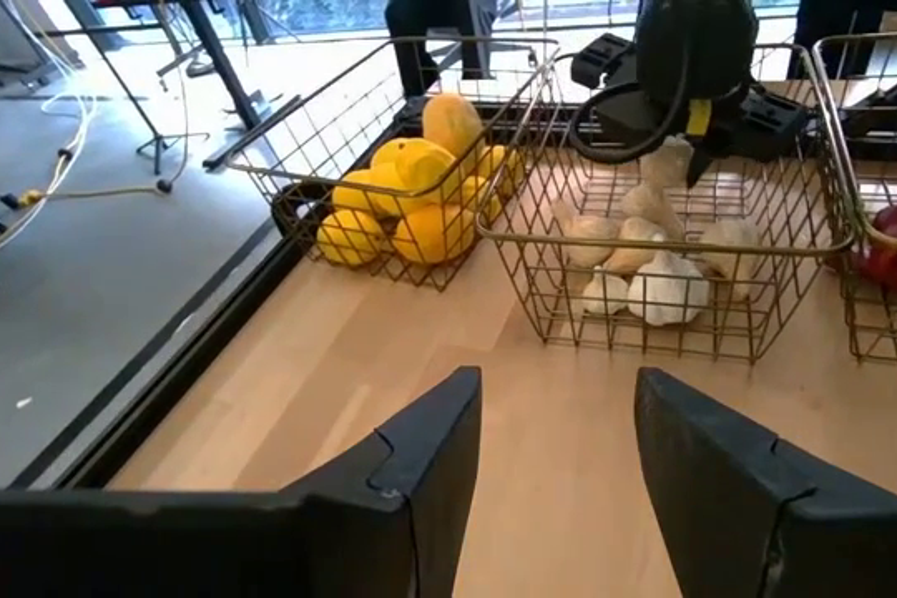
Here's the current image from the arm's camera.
**If a wipe transition reveals the image starting from the left edge, is the gripper revealed before or after the lemon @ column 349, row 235?**
after

**Which direction, right or left, would the lemon need to go to end up on the other side of the garlic bulb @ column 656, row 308 as seen by the camera?**
right

**If a tool sits on the right side of the garlic bulb in the camera's view and pushes it sideways, will the garlic bulb move away from the gripper?**
no

